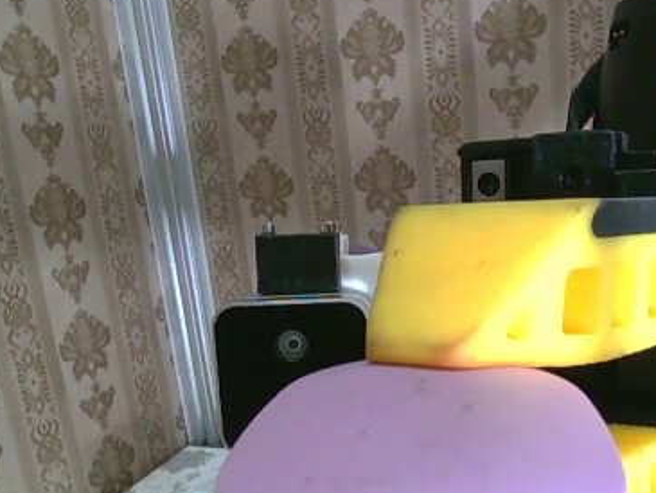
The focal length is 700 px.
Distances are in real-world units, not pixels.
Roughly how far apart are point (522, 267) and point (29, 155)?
680mm

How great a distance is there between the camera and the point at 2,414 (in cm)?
65.0

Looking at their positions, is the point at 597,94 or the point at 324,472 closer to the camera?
the point at 324,472

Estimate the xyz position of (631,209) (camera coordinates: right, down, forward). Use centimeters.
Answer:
(4.8, -0.6, 10.7)

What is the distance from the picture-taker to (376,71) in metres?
0.729

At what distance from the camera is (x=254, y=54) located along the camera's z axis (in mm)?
784

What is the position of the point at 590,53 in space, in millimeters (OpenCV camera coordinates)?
(244, -180, 639)

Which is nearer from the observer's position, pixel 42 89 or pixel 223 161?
pixel 42 89

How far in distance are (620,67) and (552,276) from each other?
0.495 ft

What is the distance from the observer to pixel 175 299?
85.1cm

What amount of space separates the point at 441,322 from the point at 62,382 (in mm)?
688

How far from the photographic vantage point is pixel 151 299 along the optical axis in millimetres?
835

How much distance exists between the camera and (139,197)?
32.51 inches

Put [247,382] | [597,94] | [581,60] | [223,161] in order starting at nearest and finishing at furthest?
[247,382], [597,94], [581,60], [223,161]

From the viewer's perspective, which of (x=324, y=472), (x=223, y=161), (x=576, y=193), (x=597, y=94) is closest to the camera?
(x=324, y=472)

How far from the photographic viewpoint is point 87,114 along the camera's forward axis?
76.2cm

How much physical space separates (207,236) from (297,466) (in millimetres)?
798

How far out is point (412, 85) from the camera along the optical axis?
716 mm

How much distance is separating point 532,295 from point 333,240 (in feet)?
0.358

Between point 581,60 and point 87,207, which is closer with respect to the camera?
point 581,60

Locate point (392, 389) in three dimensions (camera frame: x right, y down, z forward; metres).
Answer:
(0.008, 0.017, 0.081)

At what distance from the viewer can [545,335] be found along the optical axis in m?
0.094
